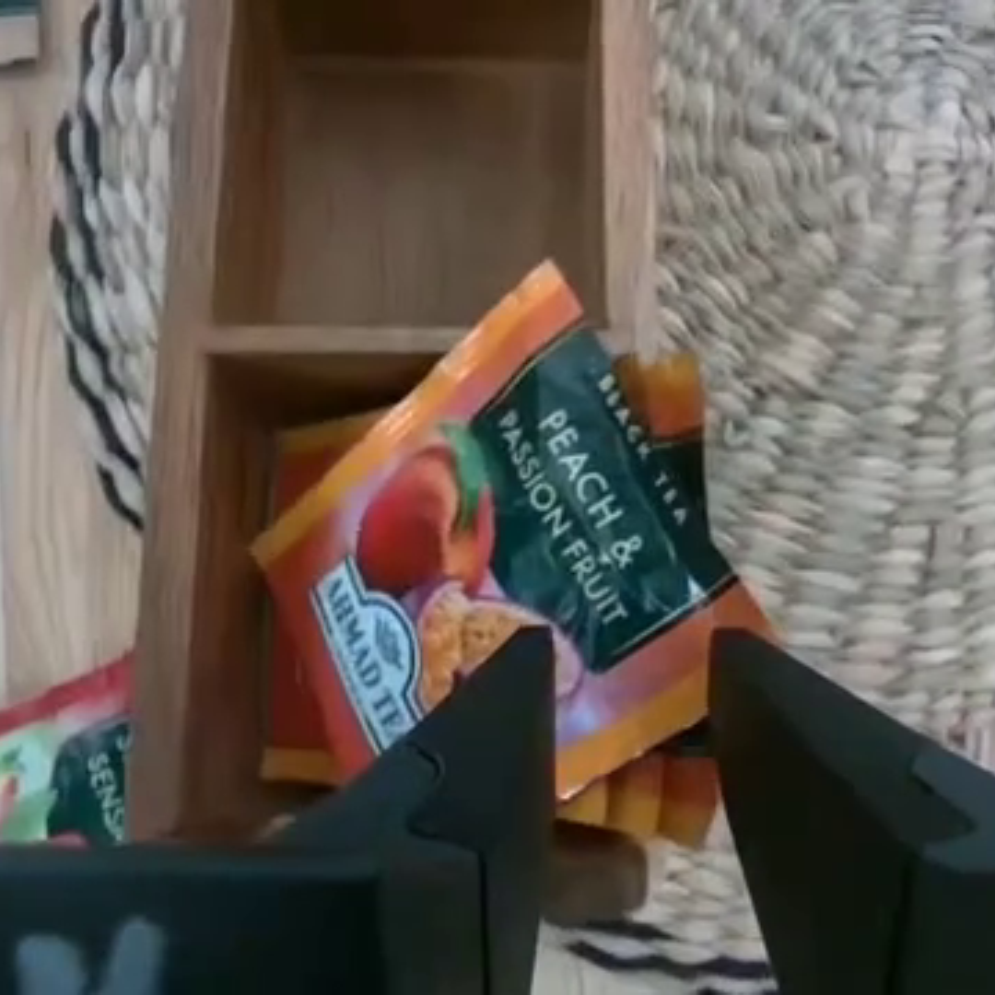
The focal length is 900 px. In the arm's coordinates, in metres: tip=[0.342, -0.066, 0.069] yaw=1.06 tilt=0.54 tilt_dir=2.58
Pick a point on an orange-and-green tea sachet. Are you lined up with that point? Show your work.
Orange-and-green tea sachet: at (490, 579)
Going straight down, the gripper lands at: (627, 656)
Error right in the image ~ -0.018 m
Error up in the image ~ 0.012 m
Image right, in the arm's axes = (cos(yaw), sin(yaw)) = (cos(1.06), sin(1.06)) = (0.489, 0.872)
Image up, in the arm's axes = (-sin(yaw), cos(yaw)) = (-0.872, 0.489)
Move = error right * image right + error up * image up = -0.018 * (0.489, 0.872) + 0.012 * (-0.872, 0.489) = (-0.019, -0.010) m
Goal = tip + move = (0.342, -0.066) + (-0.019, -0.010) = (0.323, -0.076) m
Distance to move = sqrt((-0.019)**2 + (-0.010)**2) = 0.021 m
Lined up (within 0.02 m)? 0.021 >= 0.02, so no
